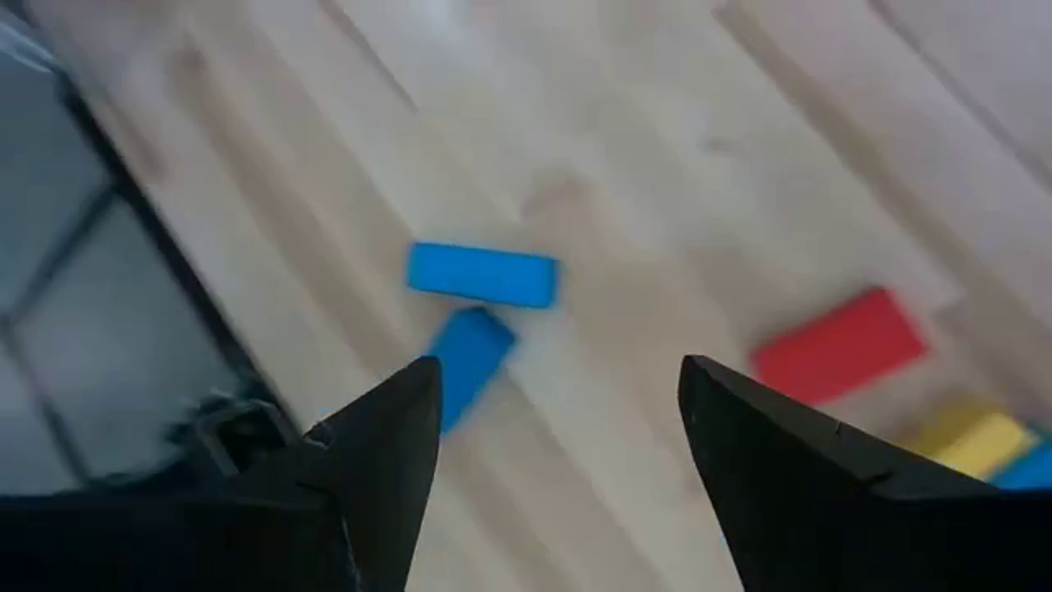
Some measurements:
Operator: Suppose someone at the camera is told the blue block near (495,277) is leftward of the small solid red rectangular block near (860,342). Were they told the truth?
a) no
b) yes
Robot: b)
Operator: Which way should I push the blue block near (495,277) to get it farther from the small solid red rectangular block near (860,342): right or left, from the camera's view?
a) left
b) right
Robot: a)
